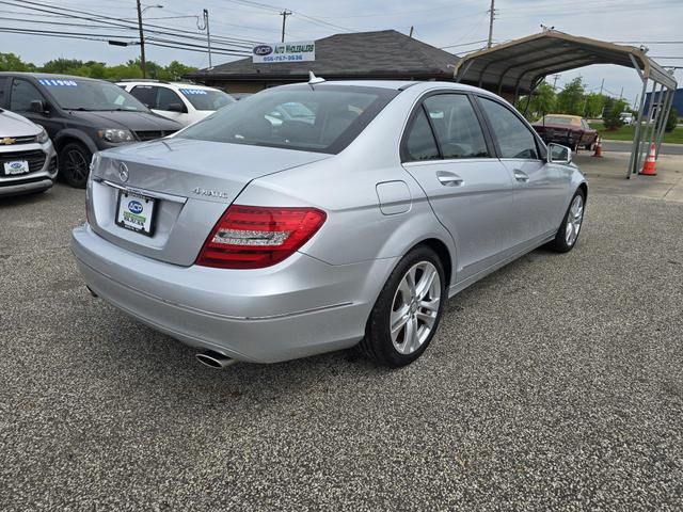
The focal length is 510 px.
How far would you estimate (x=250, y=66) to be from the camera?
91.8 feet

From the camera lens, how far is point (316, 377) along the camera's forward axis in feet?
8.78

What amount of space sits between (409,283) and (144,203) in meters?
1.35

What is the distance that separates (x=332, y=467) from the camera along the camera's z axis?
203 centimetres

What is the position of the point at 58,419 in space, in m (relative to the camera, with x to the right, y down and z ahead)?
(-1.26, 0.73, 2.26)

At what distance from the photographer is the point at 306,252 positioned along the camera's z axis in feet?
6.72

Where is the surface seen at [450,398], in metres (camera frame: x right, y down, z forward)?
(0.54, 0.70, 2.51)

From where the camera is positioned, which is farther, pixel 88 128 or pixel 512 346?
pixel 88 128

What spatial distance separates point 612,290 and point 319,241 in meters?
3.07

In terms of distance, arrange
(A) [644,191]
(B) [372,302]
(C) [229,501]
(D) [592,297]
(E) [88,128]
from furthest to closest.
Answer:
(A) [644,191], (E) [88,128], (D) [592,297], (B) [372,302], (C) [229,501]

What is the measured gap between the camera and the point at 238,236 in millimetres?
2016

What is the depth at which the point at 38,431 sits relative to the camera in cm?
218

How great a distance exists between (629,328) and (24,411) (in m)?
3.53

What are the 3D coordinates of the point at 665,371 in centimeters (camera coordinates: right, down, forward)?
(180, 64, 283)

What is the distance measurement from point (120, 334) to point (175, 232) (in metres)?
1.25

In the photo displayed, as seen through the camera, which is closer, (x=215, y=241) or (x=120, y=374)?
(x=215, y=241)

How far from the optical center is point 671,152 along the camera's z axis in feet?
71.9

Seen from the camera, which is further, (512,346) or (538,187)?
(538,187)

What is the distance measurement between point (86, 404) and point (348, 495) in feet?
4.31

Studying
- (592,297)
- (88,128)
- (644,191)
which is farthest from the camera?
(644,191)

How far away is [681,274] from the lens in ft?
15.0

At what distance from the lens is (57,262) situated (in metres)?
4.26

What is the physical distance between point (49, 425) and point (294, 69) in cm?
2498
